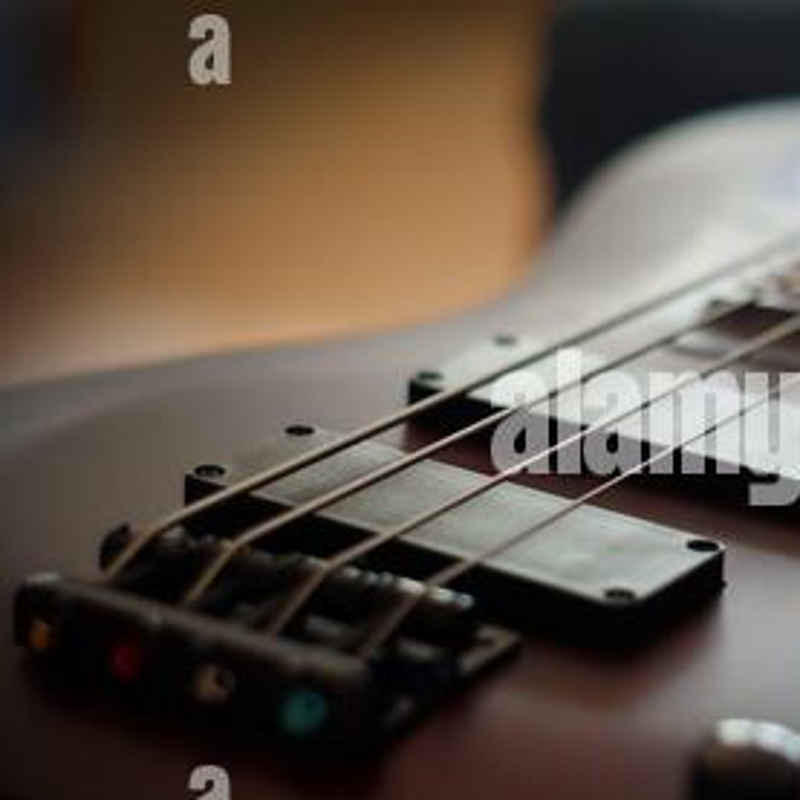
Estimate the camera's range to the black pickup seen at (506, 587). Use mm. 546 mm.
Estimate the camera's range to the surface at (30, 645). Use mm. 530 mm.
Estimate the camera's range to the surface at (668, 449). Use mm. 617 mm.
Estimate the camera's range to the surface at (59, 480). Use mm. 604 mm.
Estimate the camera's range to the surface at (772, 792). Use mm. 467 mm.
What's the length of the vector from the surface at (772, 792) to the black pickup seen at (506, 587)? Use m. 0.098 m.
